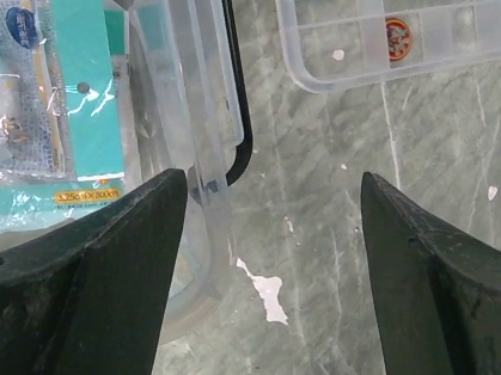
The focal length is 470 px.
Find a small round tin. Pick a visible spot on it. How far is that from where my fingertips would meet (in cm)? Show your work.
Where the fingertips would meet: at (295, 184), depth ≈ 14.9 cm
Small round tin: at (398, 39), depth ≈ 29.3 cm
Ahead = object depth − fingertip depth = 29.3 − 14.9 = 14.4 cm
Right of the fingertips ≈ 6.5 cm
Down from the fingertips ≈ -7.3 cm
Total distance = √(ahead² + right² + down²) = √(14.4² + 6.5² + (-7.3)²) = 17.4 cm
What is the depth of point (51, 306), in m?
0.066
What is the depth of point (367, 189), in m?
0.140
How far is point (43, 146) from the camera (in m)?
0.190
